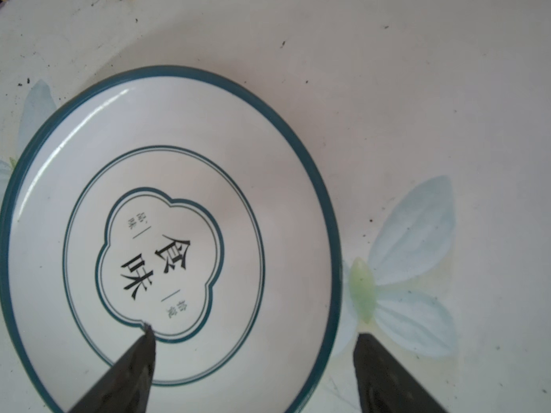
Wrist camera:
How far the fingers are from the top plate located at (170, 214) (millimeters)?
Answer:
91
